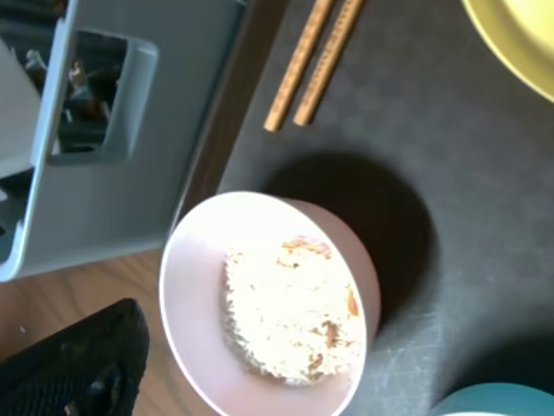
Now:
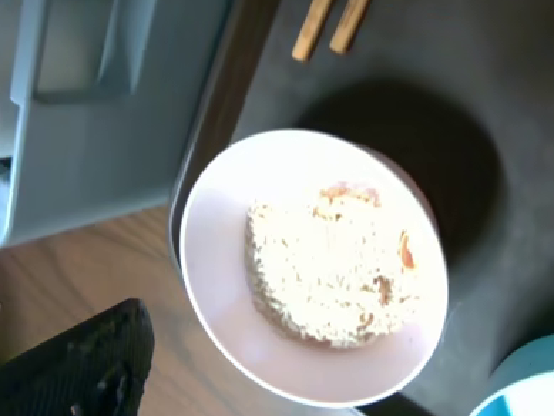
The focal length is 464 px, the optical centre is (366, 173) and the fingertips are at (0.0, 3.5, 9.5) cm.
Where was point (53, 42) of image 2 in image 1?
[66, 119]
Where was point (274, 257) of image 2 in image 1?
[242, 298]
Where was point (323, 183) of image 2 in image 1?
[285, 236]
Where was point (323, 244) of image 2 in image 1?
[283, 289]
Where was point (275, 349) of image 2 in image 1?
[238, 383]
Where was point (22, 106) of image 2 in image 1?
[37, 166]
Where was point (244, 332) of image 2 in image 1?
[212, 366]
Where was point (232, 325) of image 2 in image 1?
[202, 359]
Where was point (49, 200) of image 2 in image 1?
[59, 239]
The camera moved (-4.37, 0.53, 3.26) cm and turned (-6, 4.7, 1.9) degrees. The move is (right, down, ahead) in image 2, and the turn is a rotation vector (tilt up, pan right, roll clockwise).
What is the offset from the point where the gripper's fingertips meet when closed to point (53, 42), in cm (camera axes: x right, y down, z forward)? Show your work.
In image 1: (66, 119)
Lens distortion: small
With the camera's turn undone = (66, 119) rotated by (6, -4.7, -1.9) degrees = (0, 76)
Shift in x = 0 − 53 = -53 px
Pixels from centre = 0 − 366 = -366 px
Depth = (focal length × move right − pixels from centre × move ahead) ÷ shift = (464 × (-4.37) − (-366) × 3.26) ÷ (-53) = (-2027.68 − (-1193.16)) ÷ (-53) = -834.52 ÷ (-53) = 15.7 cm
Right of the camera = (x − centre x) × depth ÷ focal length = (53 − 366) × 15.7 ÷ 464 = -10.6 cm
Down from the camera = (y − centre y) × depth ÷ focal length = (42 − 173) × 15.7 ÷ 464 = -4.4 cm
From the fingertips = (right, down, depth) − fingertips = (-10.6, -4.4, 15.7) − (0.0, 3.5, 9.5) = (-10.6, -7.9, 6.2) cm
Between the fingers? no
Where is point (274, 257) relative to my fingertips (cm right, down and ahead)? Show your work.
In image 1: (242, 298)
Lens distortion: small
With the camera's turn undone = (242, 298) rotated by (6, -4.7, -1.9) degrees = (207, 254)
Shift in x = 207 − 274 = -67 px
Pixels from centre = 207 − 366 = -159 px
Depth = (focal length × move right − pixels from centre × move ahead) ÷ shift = (464 × (-4.37) − (-159) × 3.26) ÷ (-67) = (-2027.68 − (-518.34)) ÷ (-67) = -1509.34 ÷ (-67) = 22.5 cm
Right of the camera = (x − centre x) × depth ÷ focal length = (274 − 366) × 22.5 ÷ 464 = -4.5 cm
Down from the camera = (y − centre y) × depth ÷ focal length = (257 − 173) × 22.5 ÷ 464 = 4.1 cm
From the fingertips = (right, down, depth) − fingertips = (-4.5, 4.1, 22.5) − (0.0, 3.5, 9.5) = (-4.5, 0.6, 13.0) cm
Between the fingers? no
